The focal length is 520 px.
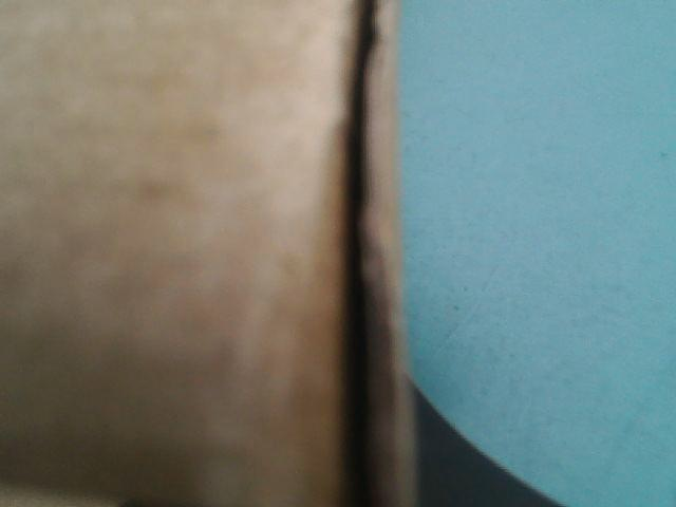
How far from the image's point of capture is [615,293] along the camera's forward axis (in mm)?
235

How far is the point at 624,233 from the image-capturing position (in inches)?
9.37

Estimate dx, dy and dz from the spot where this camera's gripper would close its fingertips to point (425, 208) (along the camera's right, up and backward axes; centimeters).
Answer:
(4.0, 4.2, -12.1)

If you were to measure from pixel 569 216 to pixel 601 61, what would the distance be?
3.01 inches

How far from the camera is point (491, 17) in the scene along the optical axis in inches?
10.08

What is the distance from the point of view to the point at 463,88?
251 mm

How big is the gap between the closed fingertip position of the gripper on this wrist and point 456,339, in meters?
0.126

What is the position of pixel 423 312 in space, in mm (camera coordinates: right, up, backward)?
(39, -38, -237)

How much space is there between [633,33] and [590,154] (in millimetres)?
64

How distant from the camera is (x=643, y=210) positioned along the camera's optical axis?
9.41 inches

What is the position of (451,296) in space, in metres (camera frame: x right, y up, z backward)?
(0.052, -0.031, -0.238)

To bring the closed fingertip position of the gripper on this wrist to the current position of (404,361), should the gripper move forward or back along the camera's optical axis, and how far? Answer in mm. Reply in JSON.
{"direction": "forward", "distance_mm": 112}

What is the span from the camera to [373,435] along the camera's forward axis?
0.080 m

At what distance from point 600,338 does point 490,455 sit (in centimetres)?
7.1

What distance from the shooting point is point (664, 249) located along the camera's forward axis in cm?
23.6

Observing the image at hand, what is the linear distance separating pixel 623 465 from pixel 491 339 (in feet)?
0.245

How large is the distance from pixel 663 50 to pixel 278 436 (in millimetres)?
265

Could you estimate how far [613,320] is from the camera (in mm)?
233

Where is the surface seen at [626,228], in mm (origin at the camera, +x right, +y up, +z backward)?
(131, 0, -238)

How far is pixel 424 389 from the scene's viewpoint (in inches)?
9.16

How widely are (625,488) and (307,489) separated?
220 mm

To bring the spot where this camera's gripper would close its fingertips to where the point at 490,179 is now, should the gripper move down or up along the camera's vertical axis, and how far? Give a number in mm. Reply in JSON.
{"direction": "up", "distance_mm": 55}
